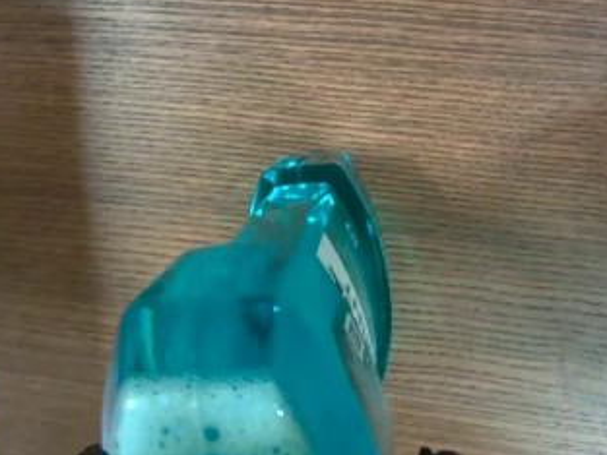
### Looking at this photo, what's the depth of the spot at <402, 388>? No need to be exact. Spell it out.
Two hundred twelve millimetres

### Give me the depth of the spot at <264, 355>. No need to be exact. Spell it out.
Seventy-six millimetres

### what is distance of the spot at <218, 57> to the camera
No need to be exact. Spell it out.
One hundred ninety millimetres

